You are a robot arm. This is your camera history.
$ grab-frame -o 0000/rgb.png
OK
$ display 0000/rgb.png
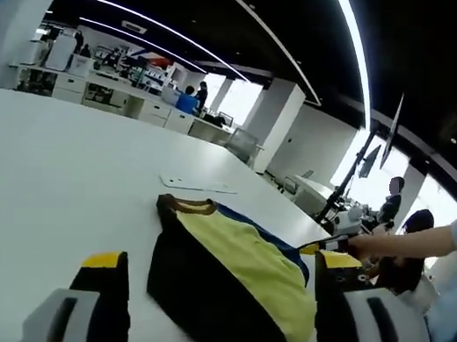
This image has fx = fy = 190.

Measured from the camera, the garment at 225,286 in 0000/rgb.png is 0.23m away.
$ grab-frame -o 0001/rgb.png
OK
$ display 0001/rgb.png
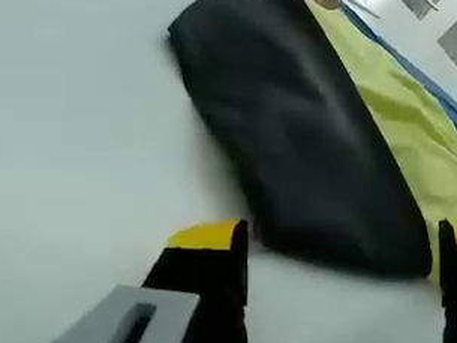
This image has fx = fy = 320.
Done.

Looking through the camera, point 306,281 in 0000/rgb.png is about 0.35m away.
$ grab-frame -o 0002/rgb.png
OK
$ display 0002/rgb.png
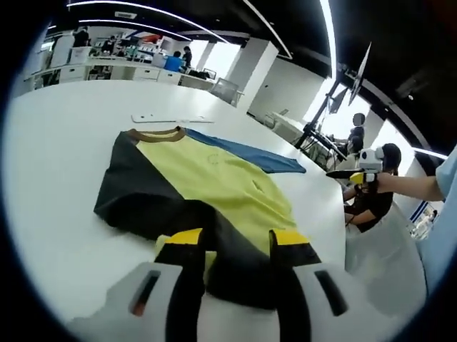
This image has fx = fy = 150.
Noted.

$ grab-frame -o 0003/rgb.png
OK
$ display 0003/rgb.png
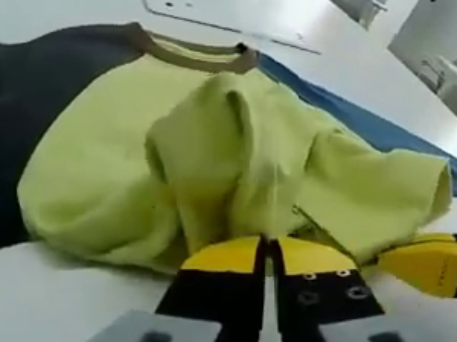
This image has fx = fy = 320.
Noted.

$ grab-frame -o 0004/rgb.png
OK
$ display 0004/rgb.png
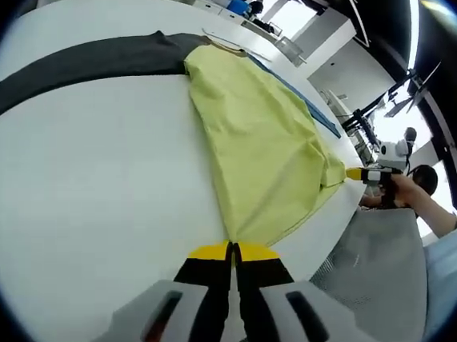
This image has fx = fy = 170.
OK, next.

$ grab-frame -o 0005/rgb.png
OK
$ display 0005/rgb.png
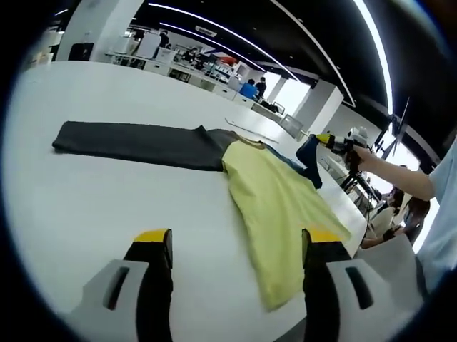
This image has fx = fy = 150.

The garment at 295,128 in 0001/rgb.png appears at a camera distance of 0.17m.
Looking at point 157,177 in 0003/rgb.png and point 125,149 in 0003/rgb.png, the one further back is point 125,149 in 0003/rgb.png.
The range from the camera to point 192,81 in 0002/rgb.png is 2.34m.
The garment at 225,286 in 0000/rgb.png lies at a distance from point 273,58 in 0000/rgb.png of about 4.42m.
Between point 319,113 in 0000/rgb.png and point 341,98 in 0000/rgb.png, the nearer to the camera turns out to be point 341,98 in 0000/rgb.png.
